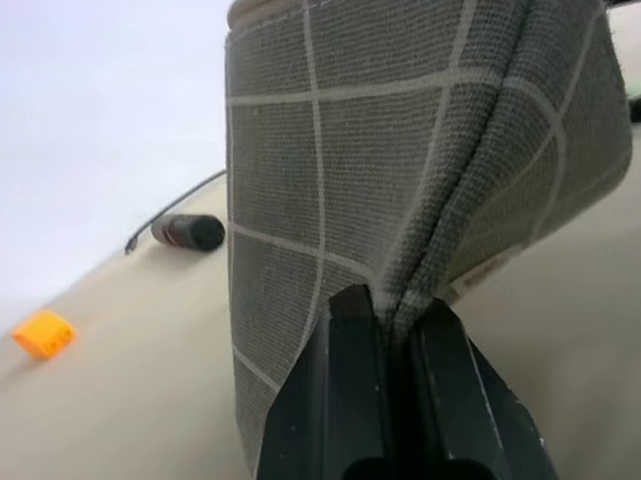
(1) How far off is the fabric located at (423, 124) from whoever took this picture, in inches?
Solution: about 3.5 inches
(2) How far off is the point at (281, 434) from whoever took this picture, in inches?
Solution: about 2.5 inches
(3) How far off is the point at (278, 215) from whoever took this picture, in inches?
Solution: about 5.7 inches
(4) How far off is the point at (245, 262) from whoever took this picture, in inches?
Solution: about 6.4 inches
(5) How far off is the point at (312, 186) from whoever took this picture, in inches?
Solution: about 5.2 inches
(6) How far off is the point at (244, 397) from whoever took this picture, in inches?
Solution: about 6.5 inches
